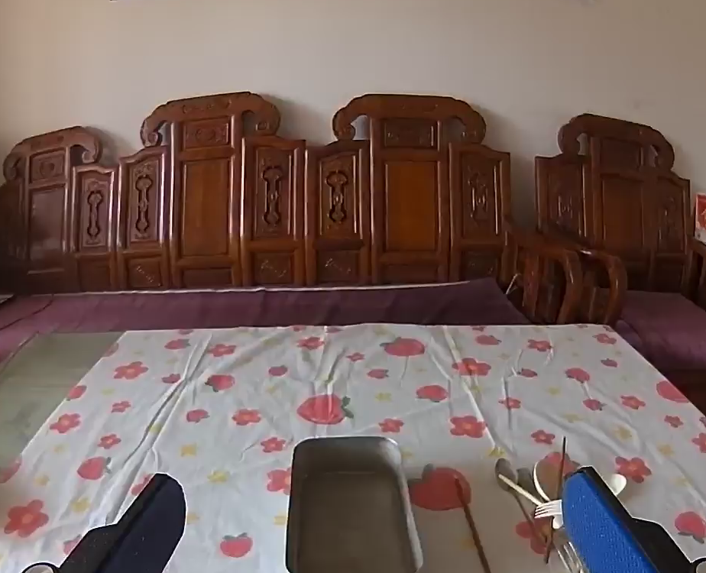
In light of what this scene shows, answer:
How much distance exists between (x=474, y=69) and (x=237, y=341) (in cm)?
125.9

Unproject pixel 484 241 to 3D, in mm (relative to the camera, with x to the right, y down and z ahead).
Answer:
(447, -159, 1570)

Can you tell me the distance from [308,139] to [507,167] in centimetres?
69.8

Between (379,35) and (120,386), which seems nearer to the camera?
(120,386)

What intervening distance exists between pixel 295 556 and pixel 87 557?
15.44 inches

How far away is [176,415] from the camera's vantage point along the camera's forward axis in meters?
0.655

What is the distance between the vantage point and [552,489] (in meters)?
0.468

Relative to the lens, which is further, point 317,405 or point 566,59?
point 566,59

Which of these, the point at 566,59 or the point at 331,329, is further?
the point at 566,59

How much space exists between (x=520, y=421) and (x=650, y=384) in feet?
1.005

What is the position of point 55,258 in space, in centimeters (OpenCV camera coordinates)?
(-117.9, -14.4, 159.8)

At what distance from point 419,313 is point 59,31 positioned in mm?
1813

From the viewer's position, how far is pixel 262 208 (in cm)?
157.2

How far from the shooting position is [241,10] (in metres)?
1.460

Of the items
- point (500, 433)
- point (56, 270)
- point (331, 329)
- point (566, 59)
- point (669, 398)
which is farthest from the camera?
point (56, 270)

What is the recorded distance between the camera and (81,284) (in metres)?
1.601

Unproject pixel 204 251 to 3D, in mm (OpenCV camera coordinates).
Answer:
(-518, -129, 1587)

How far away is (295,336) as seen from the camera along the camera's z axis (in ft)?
3.010

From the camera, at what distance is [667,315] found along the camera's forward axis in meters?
1.264

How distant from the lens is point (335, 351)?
0.851 metres

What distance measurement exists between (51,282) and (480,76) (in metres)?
1.790

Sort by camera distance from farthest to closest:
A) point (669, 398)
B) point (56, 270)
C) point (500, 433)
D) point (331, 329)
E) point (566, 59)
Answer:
point (56, 270) → point (566, 59) → point (331, 329) → point (669, 398) → point (500, 433)

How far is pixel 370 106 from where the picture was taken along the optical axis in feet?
4.990
